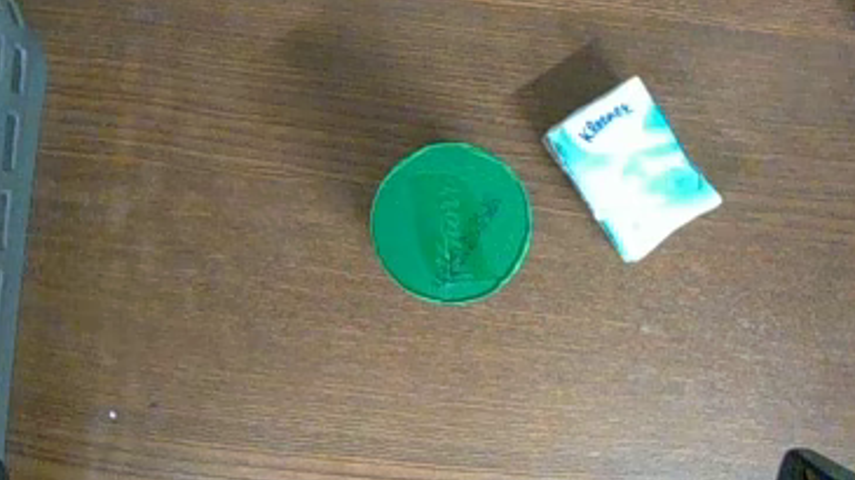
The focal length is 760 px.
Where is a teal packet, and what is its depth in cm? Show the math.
Position in the image: (614, 146)
Edge pixels: (588, 106), (673, 230)
Apparent size = √((673 − 588)² + (230 − 106)²) = 150 px
Actual size ≈ 7.1 cm
Distance from the camera = focal length × actual size ÷ apparent size = 760 × 7.1 ÷ 150 = 36.0 cm
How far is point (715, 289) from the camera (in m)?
0.388
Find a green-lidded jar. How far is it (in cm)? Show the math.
Position in the image: (453, 214)
Edge pixels: (371, 223), (530, 223)
Apparent size = 530 − 371 = 159 px
Actual size ≈ 6.5 cm
Distance from the camera = focal length × actual size ÷ apparent size = 760 × 6.5 ÷ 159 = 31.1 cm
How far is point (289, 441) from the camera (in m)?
0.394
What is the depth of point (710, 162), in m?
0.390
